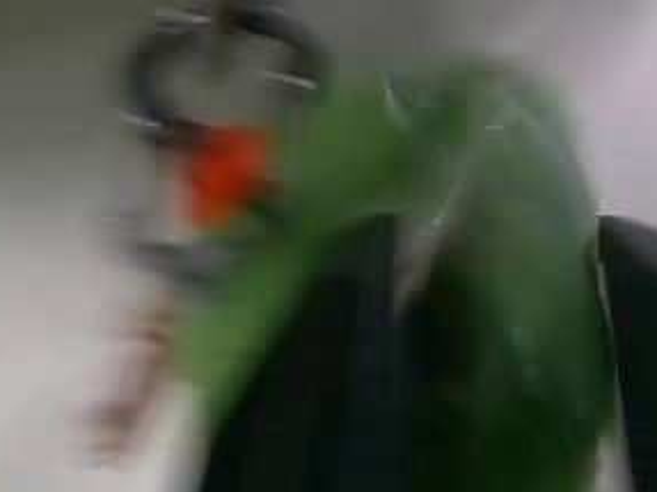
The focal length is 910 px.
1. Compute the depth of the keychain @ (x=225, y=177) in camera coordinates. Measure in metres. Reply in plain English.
In this image, the depth of the keychain @ (x=225, y=177) is roughly 0.101 metres.
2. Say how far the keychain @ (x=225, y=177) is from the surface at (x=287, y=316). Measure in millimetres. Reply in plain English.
The straight-line distance between the keychain @ (x=225, y=177) and the surface at (x=287, y=316) is 26 millimetres.
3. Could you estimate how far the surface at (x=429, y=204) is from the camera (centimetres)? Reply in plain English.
The camera is separated from the surface at (x=429, y=204) by 9.7 centimetres.
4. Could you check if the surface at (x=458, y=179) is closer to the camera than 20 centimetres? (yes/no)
Yes
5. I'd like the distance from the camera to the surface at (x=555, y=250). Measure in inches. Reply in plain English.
The surface at (x=555, y=250) sits 3.5 inches from the camera.
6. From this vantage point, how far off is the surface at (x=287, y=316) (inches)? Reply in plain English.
Measured from the camera, the surface at (x=287, y=316) is 3.2 inches away.
